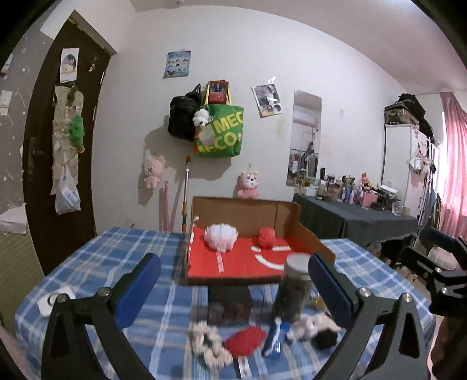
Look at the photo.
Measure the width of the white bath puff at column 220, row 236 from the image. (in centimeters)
9.3 centimeters

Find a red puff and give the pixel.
column 267, row 237

